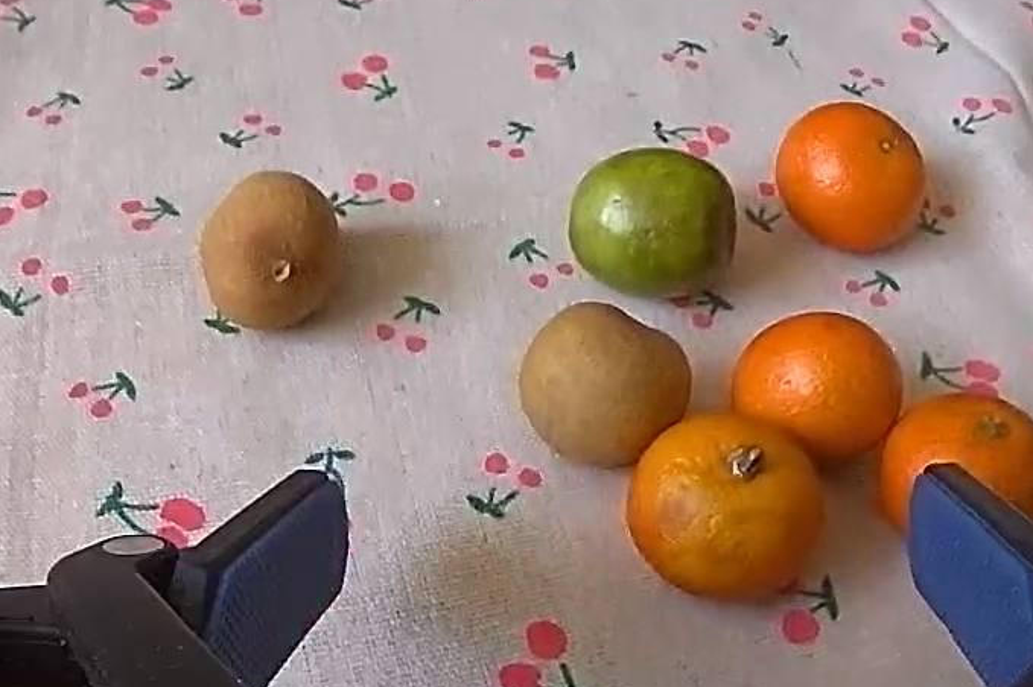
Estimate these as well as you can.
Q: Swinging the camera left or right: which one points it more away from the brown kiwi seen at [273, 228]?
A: Right.
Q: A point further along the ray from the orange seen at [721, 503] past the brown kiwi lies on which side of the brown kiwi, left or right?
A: Left.
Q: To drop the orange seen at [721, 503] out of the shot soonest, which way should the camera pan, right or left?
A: Left.
